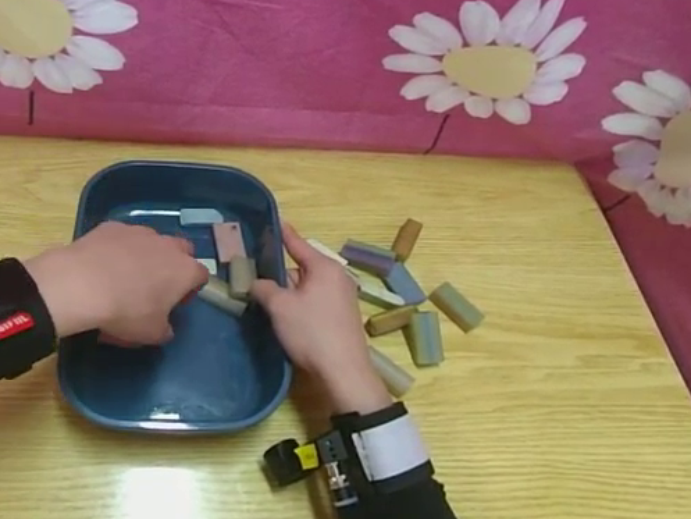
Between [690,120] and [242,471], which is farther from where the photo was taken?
[690,120]

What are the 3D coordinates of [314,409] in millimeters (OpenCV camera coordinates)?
(-25, 124, 553)

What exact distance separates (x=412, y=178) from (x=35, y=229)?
379 millimetres

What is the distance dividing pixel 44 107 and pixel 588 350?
53.5 centimetres

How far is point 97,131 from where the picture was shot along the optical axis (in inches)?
24.71

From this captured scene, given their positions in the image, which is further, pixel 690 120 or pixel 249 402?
pixel 690 120

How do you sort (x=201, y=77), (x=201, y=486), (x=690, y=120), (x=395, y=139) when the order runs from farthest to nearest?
(x=395, y=139), (x=690, y=120), (x=201, y=77), (x=201, y=486)

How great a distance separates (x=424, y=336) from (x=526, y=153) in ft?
0.894

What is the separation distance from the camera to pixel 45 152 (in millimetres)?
623

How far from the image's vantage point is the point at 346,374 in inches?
19.37

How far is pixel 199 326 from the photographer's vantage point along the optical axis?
22.54 inches

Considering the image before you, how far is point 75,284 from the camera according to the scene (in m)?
0.375

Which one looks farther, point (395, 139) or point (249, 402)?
point (395, 139)

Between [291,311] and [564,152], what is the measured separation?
39.1 cm

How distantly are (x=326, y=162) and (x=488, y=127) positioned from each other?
0.543ft

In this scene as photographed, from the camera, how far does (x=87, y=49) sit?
1.685ft

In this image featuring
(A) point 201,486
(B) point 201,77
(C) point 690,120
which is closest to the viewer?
(A) point 201,486

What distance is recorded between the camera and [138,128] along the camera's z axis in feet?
2.079

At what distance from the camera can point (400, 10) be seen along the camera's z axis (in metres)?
0.555

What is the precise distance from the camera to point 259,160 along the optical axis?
2.245 feet

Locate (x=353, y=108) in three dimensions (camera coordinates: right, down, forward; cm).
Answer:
(0.9, -16.2, 67.3)

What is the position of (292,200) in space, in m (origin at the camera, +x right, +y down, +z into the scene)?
(-0.050, -0.063, 0.678)

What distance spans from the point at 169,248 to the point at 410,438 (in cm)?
20.8
